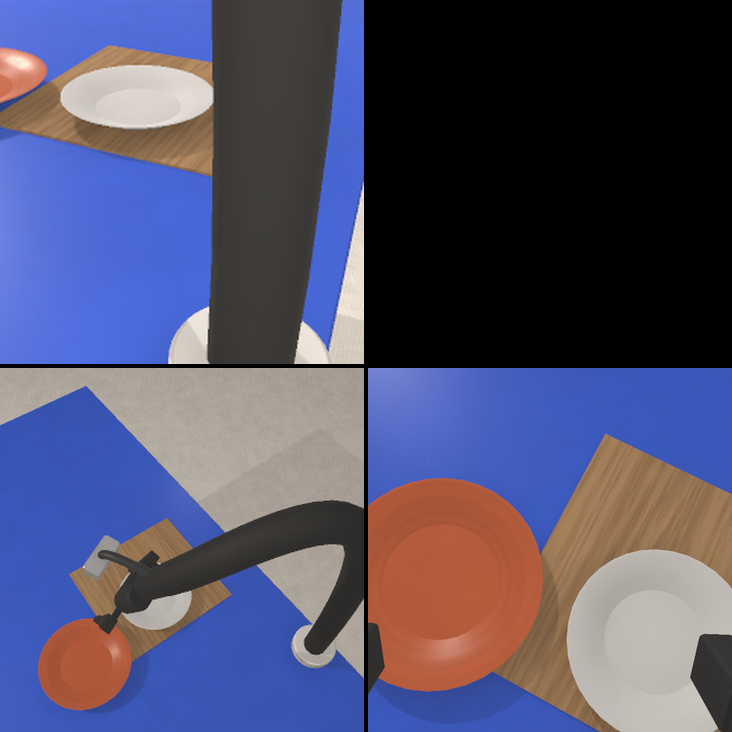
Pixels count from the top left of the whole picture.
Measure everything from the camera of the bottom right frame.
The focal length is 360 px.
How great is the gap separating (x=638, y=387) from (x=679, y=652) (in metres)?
0.282

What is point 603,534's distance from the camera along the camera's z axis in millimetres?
358

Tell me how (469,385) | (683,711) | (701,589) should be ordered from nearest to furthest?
(683,711)
(701,589)
(469,385)

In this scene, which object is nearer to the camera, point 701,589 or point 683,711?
point 683,711

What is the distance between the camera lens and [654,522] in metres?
0.363

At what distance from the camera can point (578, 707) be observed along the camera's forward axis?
0.322 metres

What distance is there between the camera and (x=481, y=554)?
1.126ft

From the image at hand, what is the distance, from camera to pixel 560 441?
1.246 ft

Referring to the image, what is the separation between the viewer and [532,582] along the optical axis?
0.326 metres

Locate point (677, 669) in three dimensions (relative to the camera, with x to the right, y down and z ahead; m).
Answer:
(0.115, 0.108, 0.330)

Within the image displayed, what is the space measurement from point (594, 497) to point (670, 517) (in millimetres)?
78

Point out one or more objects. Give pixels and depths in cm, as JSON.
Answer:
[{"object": "plate", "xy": [438, 581], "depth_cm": 33.6}]

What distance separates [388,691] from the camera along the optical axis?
31.9cm

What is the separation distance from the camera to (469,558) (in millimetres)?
342

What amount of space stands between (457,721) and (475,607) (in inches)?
3.98

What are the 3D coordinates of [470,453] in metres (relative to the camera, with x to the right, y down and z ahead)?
(-0.083, -0.100, 0.372)

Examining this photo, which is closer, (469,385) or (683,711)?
(683,711)

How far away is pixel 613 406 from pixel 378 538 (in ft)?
0.917
